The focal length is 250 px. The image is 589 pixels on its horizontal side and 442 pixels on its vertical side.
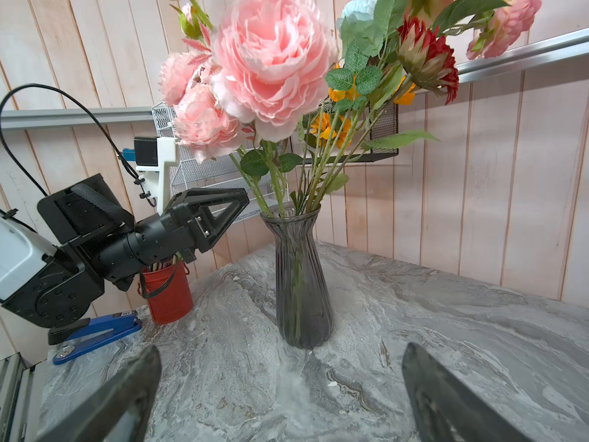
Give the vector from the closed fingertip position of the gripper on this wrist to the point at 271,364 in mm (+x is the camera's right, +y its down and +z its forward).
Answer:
(-34, 163, 299)

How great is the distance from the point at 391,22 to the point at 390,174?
37.2 centimetres

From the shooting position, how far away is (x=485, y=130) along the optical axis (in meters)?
0.47

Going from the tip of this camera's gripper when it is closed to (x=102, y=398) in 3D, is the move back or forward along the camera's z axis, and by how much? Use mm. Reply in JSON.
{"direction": "back", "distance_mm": 29}

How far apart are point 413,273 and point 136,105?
780mm

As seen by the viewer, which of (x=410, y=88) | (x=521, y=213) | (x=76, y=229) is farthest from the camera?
(x=521, y=213)

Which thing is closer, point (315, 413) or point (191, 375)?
point (315, 413)

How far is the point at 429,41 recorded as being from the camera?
0.883ft

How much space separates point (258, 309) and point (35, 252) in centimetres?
37.7

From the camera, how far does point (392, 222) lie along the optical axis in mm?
653

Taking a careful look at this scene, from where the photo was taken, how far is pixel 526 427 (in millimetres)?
280

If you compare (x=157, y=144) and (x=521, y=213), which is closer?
(x=157, y=144)

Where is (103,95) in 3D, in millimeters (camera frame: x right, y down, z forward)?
(-454, -278, 561)

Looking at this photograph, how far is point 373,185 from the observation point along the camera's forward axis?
2.194ft

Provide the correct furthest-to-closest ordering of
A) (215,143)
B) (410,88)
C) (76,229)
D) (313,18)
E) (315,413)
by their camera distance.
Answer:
(410,88)
(315,413)
(76,229)
(215,143)
(313,18)

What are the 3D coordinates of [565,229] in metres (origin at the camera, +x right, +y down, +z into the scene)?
(0.445, 0.013, 0.427)

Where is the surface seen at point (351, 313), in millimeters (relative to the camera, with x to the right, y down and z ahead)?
(108, 165, 482)

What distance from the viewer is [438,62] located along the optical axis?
0.892ft

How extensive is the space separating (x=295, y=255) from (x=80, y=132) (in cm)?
56.5

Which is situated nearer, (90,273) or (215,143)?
(215,143)

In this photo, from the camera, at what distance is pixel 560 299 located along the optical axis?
1.486 feet

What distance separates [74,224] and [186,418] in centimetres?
27.2

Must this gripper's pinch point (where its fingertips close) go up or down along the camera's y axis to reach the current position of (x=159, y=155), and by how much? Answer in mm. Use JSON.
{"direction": "up", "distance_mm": 119}

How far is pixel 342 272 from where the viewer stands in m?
0.63

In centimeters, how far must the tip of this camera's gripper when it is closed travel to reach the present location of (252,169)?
25.4

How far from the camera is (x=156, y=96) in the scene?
0.64 metres

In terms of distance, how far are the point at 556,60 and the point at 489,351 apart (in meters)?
0.40
